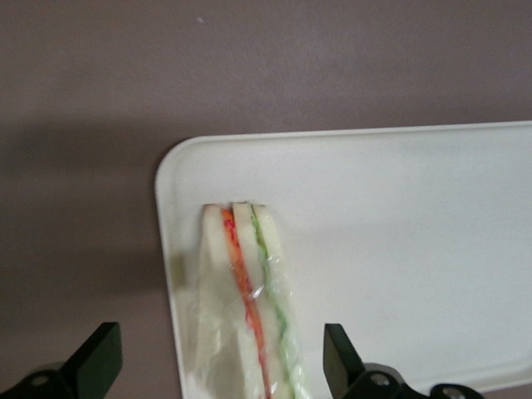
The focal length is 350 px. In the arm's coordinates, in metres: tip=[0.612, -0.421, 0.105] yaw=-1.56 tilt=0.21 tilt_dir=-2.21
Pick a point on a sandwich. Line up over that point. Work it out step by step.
Sandwich: pixel (247, 311)
Spot straight below the gripper: (213, 263)
Error right in the image ≈ 0.018 m
Error up in the image ≈ -0.021 m
Image right, in the arm's axes = (cos(yaw), sin(yaw)) = (cos(-1.56), sin(-1.56)) = (0.011, -1.000)
Image up, in the arm's axes = (-sin(yaw), cos(yaw)) = (1.000, 0.011)
Move = error right * image right + error up * image up = 0.018 * (0.011, -1.000) + (-0.021) * (1.000, 0.011) = (-0.021, -0.018) m
Goal = tip + move = (0.612, -0.421) + (-0.021, -0.018) = (0.591, -0.439) m
Distance to move = sqrt((-0.021)^2 + (-0.018)^2) = 0.028 m
Lined up already (within 0.02 m)? 0.028 >= 0.02, so no
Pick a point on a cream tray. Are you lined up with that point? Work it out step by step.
Cream tray: pixel (426, 230)
Spot straight below the gripper: (213, 263)
Error right in the image ≈ 0.181 m
Error up in the image ≈ 0.001 m
Image right, in the arm's axes = (cos(yaw), sin(yaw)) = (cos(-1.56), sin(-1.56)) = (0.011, -1.000)
Image up, in the arm's axes = (-sin(yaw), cos(yaw)) = (1.000, 0.011)
Move = error right * image right + error up * image up = 0.181 * (0.011, -1.000) + 0.001 * (1.000, 0.011) = (0.003, -0.181) m
Goal = tip + move = (0.612, -0.421) + (0.003, -0.181) = (0.615, -0.602) m
Distance to move = sqrt(0.003^2 + (-0.181)^2) = 0.181 m
Lined up (within 0.02 m)? 0.181 >= 0.02, so no
